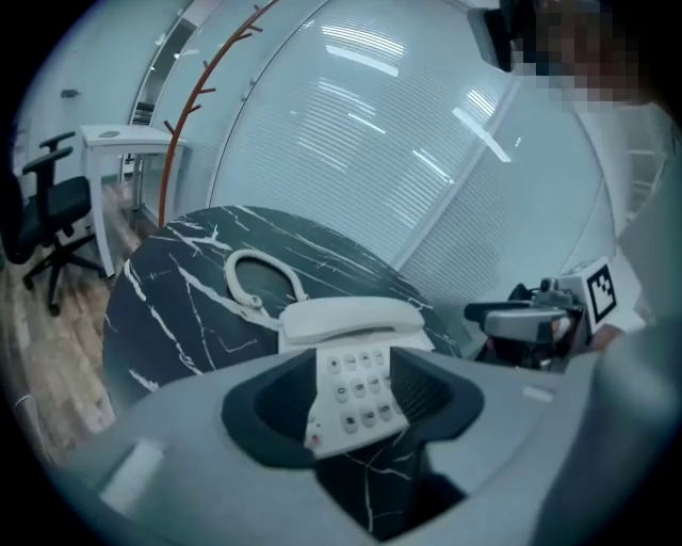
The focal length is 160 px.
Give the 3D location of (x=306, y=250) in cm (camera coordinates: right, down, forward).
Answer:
(-9.9, -5.9, 41.2)

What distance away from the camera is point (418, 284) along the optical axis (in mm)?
801

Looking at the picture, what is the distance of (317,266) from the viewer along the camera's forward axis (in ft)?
1.25

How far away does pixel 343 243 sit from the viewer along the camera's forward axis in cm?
62.0

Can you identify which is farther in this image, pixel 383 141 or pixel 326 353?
pixel 383 141

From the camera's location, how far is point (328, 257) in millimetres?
451

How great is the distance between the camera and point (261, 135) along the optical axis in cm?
56.7

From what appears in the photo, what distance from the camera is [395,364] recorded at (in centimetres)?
9.3

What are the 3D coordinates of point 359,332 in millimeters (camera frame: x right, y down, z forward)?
(20, 76, 199)

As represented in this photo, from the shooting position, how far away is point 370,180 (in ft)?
2.06

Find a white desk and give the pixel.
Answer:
[128,140]

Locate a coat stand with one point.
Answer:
[203, 76]

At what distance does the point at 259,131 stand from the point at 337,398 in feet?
3.19

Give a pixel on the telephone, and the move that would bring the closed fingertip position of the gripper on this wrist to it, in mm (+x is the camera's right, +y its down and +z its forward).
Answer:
[351,363], offset (0, 47, 54)

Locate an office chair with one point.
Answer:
(53, 212)

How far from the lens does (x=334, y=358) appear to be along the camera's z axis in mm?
163

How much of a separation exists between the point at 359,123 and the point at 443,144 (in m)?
0.37

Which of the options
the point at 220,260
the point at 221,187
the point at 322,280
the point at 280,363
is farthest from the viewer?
the point at 221,187

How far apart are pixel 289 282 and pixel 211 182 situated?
89.3 centimetres

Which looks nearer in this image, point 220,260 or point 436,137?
point 220,260

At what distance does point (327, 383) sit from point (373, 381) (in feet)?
0.16
